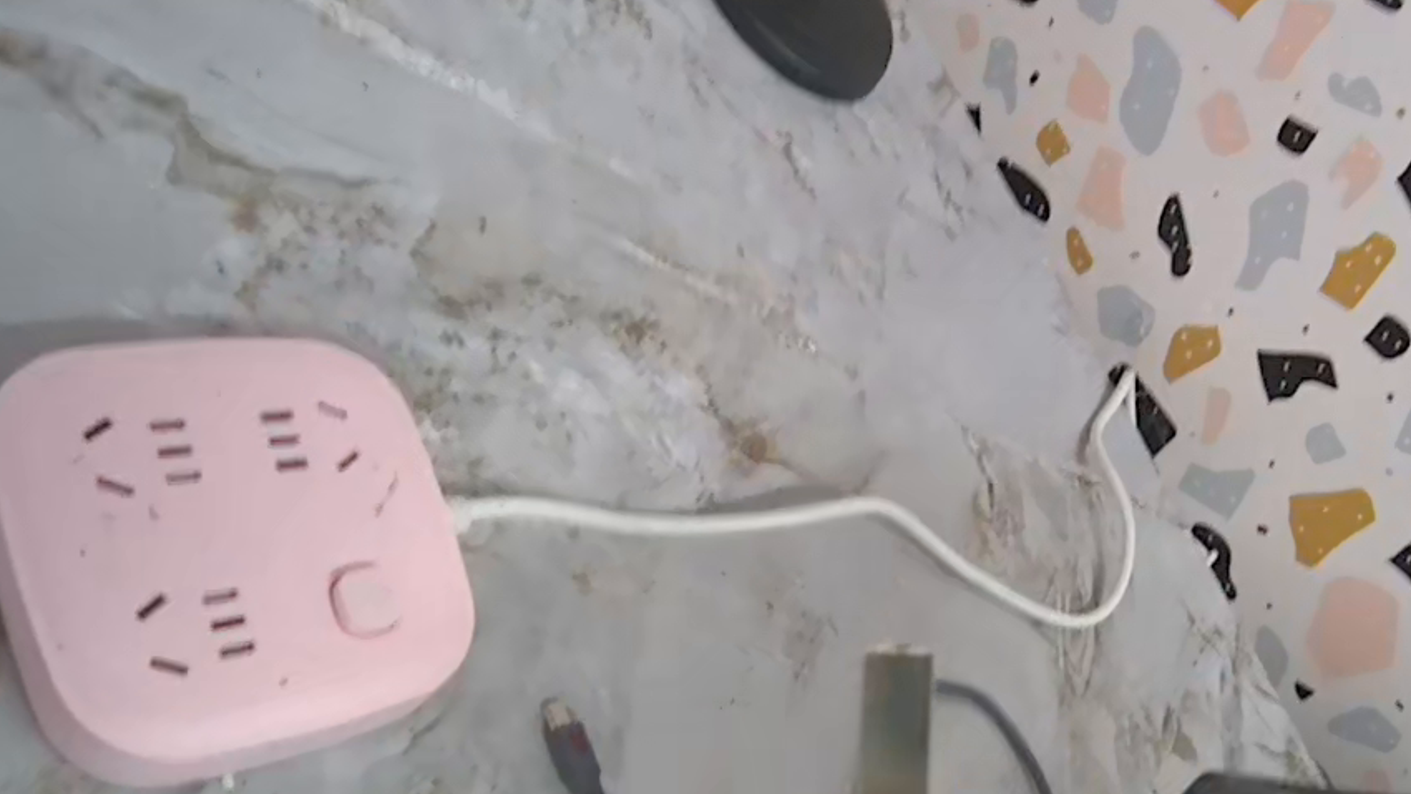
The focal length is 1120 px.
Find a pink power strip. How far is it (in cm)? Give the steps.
Location: (221, 540)
Endpoints: (172, 341), (276, 758)
Size in pixels = sqrt((276 - 172)^2 + (758 - 341)^2) = 430 px
True size ≈ 9.9 cm
Depth = focal length * true size / size in pixels = 1120 * 9.9 / 430 = 25.8 cm
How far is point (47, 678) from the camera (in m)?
0.237
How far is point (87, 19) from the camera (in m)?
0.321
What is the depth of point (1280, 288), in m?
0.617
